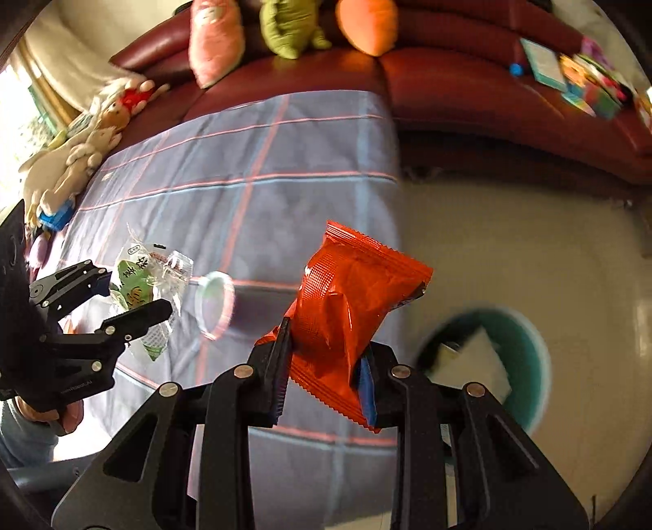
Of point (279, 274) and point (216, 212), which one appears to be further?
point (216, 212)

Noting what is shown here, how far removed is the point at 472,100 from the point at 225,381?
2.792 ft

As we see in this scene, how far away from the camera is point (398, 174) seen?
0.324 meters

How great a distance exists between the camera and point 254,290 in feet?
0.889

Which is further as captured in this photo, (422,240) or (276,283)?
(422,240)

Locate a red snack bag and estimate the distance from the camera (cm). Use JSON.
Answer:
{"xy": [346, 309], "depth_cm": 9.8}

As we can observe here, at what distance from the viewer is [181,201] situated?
1.182 feet

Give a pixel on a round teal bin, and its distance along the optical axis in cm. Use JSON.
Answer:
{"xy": [525, 355], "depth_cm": 25.8}

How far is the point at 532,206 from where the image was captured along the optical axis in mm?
772

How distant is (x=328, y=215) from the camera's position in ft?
0.975

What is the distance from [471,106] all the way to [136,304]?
855 millimetres

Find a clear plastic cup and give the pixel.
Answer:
(215, 303)

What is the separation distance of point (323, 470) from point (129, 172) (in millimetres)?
719

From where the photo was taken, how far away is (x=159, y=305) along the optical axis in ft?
0.462

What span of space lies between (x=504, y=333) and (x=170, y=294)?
40.9 cm

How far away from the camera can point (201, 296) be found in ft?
0.865

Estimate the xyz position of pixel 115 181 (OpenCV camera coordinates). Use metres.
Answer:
(-0.553, -0.223, 0.469)

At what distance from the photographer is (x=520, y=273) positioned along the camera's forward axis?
0.684m

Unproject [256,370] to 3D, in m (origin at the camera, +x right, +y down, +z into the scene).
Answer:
(-0.023, 0.037, 0.079)

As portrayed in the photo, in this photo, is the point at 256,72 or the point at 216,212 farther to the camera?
the point at 256,72
